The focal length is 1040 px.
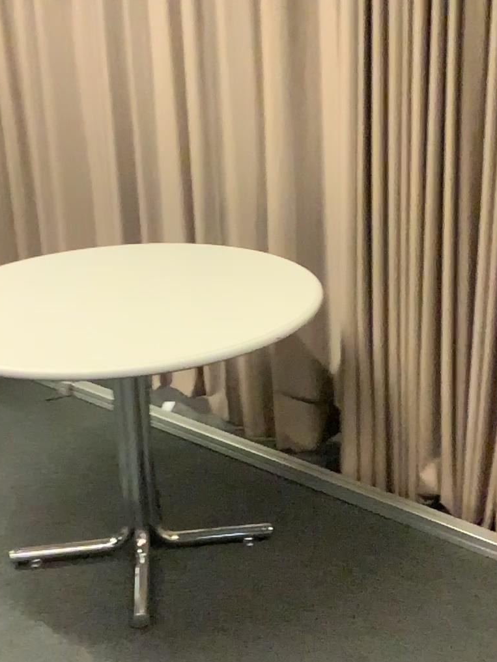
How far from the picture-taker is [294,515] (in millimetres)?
2960

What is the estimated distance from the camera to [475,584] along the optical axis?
2.59 meters

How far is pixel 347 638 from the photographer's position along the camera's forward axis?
243 cm

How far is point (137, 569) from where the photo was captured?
8.24 feet

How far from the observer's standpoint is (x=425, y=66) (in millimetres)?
2544

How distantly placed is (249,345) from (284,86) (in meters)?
0.99

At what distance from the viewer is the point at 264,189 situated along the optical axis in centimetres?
307

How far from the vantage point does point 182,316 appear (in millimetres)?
2397

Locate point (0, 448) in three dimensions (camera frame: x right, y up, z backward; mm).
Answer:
(-805, -379, -3431)

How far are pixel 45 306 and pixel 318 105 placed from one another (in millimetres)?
963

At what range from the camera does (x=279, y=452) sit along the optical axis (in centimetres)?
330

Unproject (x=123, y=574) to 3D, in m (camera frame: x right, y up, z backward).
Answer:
(-0.32, -0.62, -2.70)

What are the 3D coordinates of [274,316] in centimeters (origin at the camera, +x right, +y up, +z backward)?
(6, 3, -237)

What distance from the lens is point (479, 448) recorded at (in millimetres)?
2752
